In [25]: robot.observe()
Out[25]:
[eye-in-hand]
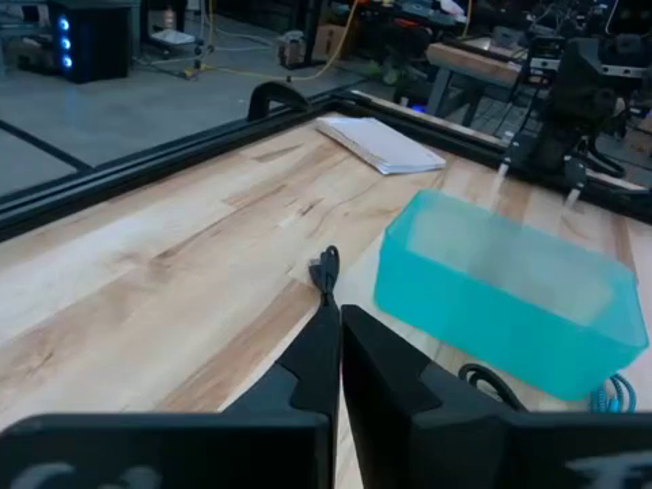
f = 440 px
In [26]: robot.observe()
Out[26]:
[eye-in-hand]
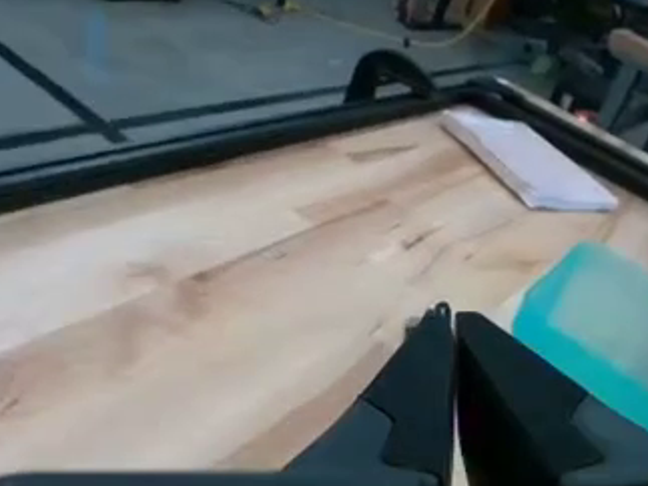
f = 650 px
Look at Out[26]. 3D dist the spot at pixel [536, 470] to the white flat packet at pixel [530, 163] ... 24.8in
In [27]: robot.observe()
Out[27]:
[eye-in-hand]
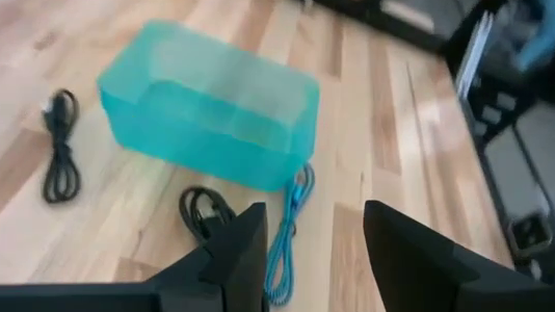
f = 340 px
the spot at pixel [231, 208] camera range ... 11.9in
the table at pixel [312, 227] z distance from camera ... 12.8in
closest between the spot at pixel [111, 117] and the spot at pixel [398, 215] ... the spot at pixel [398, 215]
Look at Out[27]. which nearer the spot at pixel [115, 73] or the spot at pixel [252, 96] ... the spot at pixel [115, 73]
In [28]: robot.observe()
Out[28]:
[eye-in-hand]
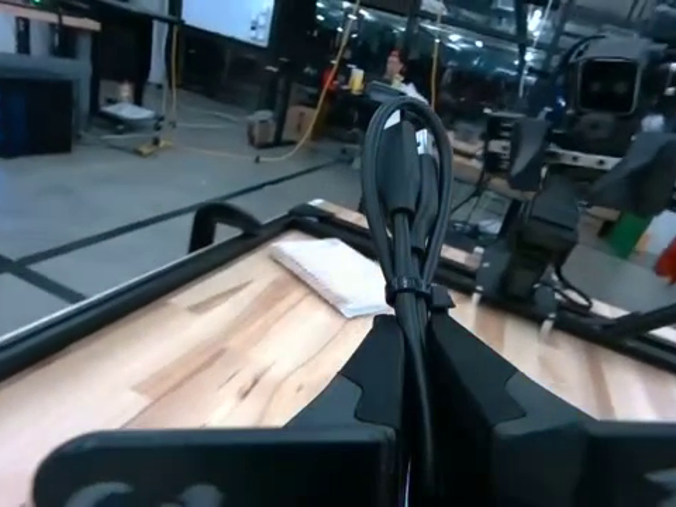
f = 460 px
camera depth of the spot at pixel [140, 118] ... 145.5in
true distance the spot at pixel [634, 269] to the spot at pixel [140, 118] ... 156.6in
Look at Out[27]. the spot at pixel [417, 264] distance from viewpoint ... 2.8in
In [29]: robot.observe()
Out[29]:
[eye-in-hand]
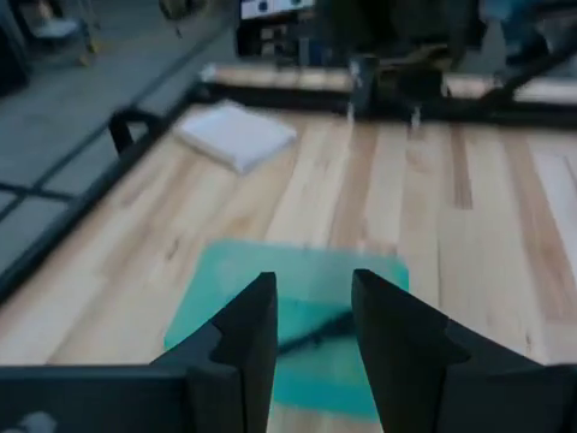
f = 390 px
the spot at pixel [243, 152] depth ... 23.3in
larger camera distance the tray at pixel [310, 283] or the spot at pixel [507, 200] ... the spot at pixel [507, 200]
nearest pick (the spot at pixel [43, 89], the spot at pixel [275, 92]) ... the spot at pixel [275, 92]
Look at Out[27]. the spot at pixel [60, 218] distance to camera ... 10.1in
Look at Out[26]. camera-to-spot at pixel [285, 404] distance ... 12.4in
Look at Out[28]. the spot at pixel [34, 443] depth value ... 11.9in
